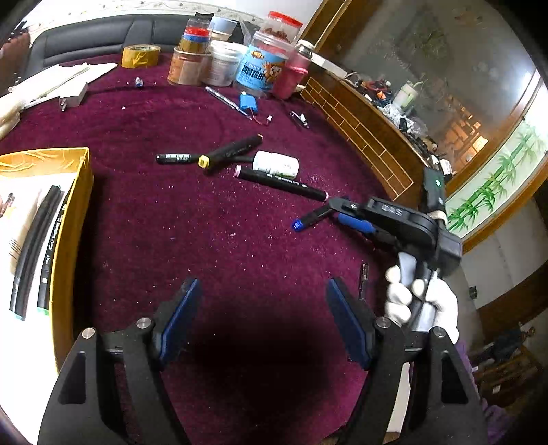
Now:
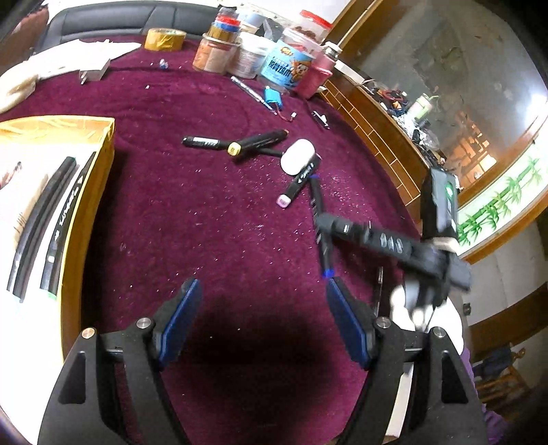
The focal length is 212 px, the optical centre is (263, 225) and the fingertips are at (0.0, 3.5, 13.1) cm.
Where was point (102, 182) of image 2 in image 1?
[83, 206]
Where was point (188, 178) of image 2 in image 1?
[162, 194]
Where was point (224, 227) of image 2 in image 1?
[197, 239]
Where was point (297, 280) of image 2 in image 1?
[273, 284]
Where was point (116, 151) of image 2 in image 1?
[95, 176]
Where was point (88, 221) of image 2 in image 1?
[73, 244]
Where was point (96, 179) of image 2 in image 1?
[77, 204]
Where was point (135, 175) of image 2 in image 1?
[113, 197]
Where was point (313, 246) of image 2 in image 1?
[289, 249]
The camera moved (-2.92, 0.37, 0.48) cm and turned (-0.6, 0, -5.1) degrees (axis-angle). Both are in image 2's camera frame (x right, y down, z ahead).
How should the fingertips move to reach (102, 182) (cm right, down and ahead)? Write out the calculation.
Same point in image 1: (83, 206)
Lens distortion: too large to triangulate
Depth ≈ 14.1 cm
Right of the camera ≈ -13.9 cm
Down from the camera ≈ -3.7 cm
Offset = (right, down, depth) - fingertips = (-13.9, -3.7, 14.1) - (0.0, 3.5, 13.1) = (-13.9, -7.2, 1.0) cm
Would the fingertips close on that exact spot? no
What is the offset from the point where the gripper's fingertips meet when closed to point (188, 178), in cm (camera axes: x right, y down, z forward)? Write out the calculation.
Same point in image 1: (162, 194)
Lens distortion: too large to triangulate
Depth ≈ 20.5 cm
Right of the camera ≈ -7.8 cm
Down from the camera ≈ -4.9 cm
Offset = (right, down, depth) - fingertips = (-7.8, -4.9, 20.5) - (0.0, 3.5, 13.1) = (-7.8, -8.4, 7.4) cm
Would the fingertips close on that exact spot? no
